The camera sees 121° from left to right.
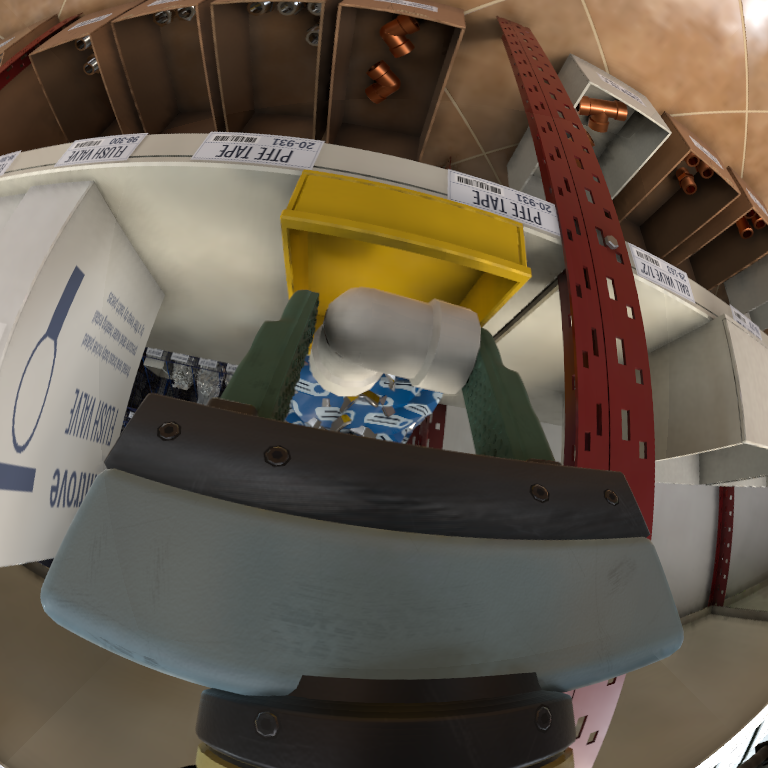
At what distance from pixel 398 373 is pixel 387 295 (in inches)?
1.18

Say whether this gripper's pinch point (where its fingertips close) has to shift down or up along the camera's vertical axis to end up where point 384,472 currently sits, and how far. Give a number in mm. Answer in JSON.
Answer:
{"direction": "down", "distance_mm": 39}

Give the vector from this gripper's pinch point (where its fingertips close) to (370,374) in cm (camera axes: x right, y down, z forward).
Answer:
(-0.9, 1.9, 0.4)

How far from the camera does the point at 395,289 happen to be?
0.833 ft

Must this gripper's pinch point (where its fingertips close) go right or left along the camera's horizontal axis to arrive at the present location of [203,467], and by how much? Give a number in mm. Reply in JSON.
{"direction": "left", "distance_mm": 33}

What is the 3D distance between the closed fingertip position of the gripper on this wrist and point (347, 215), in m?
0.058

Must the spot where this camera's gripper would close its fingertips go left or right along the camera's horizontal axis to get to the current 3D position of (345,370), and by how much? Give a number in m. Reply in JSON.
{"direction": "left", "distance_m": 0.019}

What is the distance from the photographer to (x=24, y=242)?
0.136m

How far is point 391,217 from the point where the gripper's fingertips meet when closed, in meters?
0.055

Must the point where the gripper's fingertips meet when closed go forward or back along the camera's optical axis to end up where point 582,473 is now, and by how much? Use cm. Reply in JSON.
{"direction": "back", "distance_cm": 7.9}

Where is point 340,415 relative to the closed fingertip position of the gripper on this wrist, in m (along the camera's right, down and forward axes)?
(-0.043, 0.052, 0.182)

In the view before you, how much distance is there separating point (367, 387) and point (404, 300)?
51 millimetres

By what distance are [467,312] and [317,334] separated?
67 mm

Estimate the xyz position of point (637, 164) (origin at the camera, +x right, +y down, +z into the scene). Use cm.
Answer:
(44.0, -38.1, 44.0)

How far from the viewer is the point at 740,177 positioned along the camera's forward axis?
1.394 ft

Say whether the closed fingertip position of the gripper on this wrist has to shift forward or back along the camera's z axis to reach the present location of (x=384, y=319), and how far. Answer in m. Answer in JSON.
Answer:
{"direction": "back", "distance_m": 0.024}

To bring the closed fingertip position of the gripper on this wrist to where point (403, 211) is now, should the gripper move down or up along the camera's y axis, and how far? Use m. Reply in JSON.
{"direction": "up", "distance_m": 0.059}

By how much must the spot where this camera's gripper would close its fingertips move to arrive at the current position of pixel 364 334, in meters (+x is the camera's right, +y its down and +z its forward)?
(-0.010, 0.006, -0.024)

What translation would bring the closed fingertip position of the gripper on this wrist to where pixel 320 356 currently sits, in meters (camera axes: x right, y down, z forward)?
(-0.031, 0.011, 0.004)

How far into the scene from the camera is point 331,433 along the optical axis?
0.066m
